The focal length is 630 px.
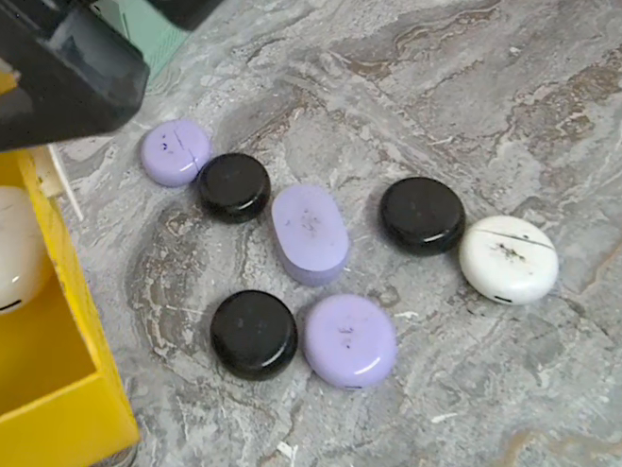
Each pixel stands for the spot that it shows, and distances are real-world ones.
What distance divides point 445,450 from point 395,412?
27 mm

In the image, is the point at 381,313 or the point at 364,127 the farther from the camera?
the point at 364,127

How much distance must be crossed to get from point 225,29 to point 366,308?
0.25m

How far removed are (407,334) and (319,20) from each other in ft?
0.81

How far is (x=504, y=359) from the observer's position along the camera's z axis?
1.285 ft

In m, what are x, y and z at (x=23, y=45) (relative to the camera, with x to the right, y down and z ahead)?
(-0.046, -0.028, 0.093)

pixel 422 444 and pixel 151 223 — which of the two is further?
pixel 151 223

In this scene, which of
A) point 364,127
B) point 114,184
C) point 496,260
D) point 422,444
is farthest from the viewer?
point 364,127

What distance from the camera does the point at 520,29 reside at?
0.51 metres

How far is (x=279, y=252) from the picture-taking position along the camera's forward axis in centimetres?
39.9

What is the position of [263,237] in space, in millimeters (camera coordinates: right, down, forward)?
(-33, 2, 420)

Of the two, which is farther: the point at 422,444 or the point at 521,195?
the point at 521,195

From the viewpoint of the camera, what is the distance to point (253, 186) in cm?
41.6

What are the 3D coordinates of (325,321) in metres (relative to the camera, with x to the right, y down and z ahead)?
(0.004, 0.044, 0.373)

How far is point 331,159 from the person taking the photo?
451 millimetres

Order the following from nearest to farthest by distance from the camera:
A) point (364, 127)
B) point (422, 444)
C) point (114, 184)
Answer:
point (422, 444) → point (114, 184) → point (364, 127)

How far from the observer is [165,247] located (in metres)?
0.41

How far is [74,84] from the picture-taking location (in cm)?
9.9

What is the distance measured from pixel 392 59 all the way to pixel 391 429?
9.96 inches

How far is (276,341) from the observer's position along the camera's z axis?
0.37 m

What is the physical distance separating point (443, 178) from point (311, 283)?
11.4 cm

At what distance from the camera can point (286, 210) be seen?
400mm

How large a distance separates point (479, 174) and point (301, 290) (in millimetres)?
139
